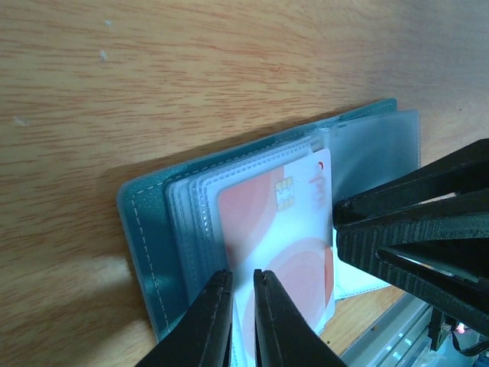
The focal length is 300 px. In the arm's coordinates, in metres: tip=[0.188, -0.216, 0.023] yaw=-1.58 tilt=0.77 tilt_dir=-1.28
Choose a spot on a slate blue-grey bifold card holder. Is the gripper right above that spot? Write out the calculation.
Slate blue-grey bifold card holder: pixel (372, 141)
Going straight down, the gripper lands at: (235, 281)
Gap right in the image ≈ 0.083 m
Gap up in the image ≈ 0.041 m
Image right, in the arm's axes = (cos(yaw), sin(yaw)) = (cos(-1.58), sin(-1.58)) = (-0.009, -1.000)
Image up, in the arm's axes = (-sin(yaw), cos(yaw)) = (1.000, -0.009)
Move = gap right × image right + gap up × image up = 0.083 × (-0.009, -1.000) + 0.041 × (1.000, -0.009) = (0.040, -0.083) m
New position = tip + move = (0.188, -0.216) + (0.040, -0.083) = (0.228, -0.299) m
Distance to move = √(0.040² + (-0.083)²) = 0.092 m
Lined up (within 0.02 m)? 0.092 ≥ 0.02, so no
